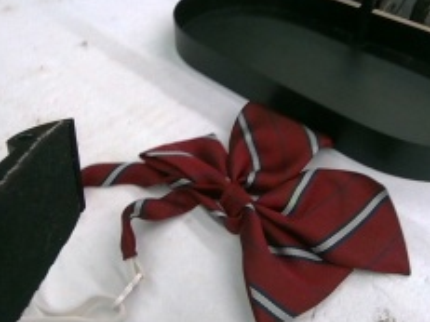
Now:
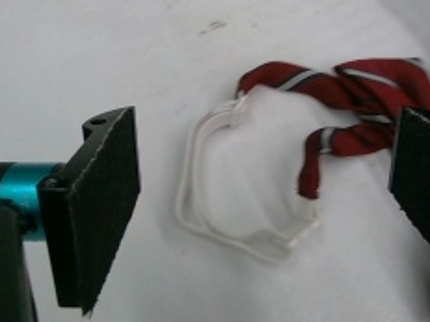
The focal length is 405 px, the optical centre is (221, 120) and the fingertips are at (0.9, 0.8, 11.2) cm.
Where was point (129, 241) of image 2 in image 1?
out of view
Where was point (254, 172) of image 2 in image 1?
[88, 257]
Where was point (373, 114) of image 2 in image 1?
[176, 180]
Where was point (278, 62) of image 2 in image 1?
[96, 164]
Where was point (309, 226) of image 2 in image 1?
[133, 279]
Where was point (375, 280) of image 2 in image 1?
[203, 309]
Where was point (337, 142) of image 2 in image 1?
[150, 208]
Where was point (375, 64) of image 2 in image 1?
[175, 144]
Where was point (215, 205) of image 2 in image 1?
[51, 295]
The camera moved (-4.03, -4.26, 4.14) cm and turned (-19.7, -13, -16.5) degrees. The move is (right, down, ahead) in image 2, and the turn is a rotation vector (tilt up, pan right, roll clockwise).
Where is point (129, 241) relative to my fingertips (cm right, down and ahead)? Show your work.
Match in image 1: out of view, so can't triangulate
Depth ~ 16.6 cm
Right of the camera = (x - centre x) * depth / focal length = (129 - 221) * 16.6 / 405 = -3.8 cm
Down from the camera = (y - centre y) * depth / focal length = (241 - 120) * 16.6 / 405 = 5.0 cm
From the fingertips = (right, down, depth) - fingertips = (-3.8, 5.0, 16.6) - (0.9, 0.8, 11.2) = (-4.7, 4.2, 5.4) cm
Would closing now pinch that exact spot? no
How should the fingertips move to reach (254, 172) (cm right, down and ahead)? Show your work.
Match in image 1: (88, 257)
Lens distortion: small
Corrected for the turn = (88, 257) rotated by (19.7, 13, 16.5) degrees = (176, 85)
Parallax in y = 85 - 172 = -87 px
Pixels from centre = 85 - 120 = -35 px
Depth = (focal length * move down - pixels from centre * move ahead) / parallax = (405 * (-4.26) - (-35) * 4.14) / (-87) = (-1725.3 - (-144.9)) / (-87) = -1580.4 / (-87) = 18.2 cm
Right of the camera = (x - centre x) * depth / focal length = (254 - 221) * 18.2 / 405 = 1.5 cm
Down from the camera = (y - centre y) * depth / focal length = (172 - 120) * 18.2 / 405 = 2.3 cm
From the fingertips = (right, down, depth) - fingertips = (1.5, 2.3, 18.2) - (0.9, 0.8, 11.2) = (0.6, 1.5, 7.0) cm
Would closing now pinch that exact spot? no
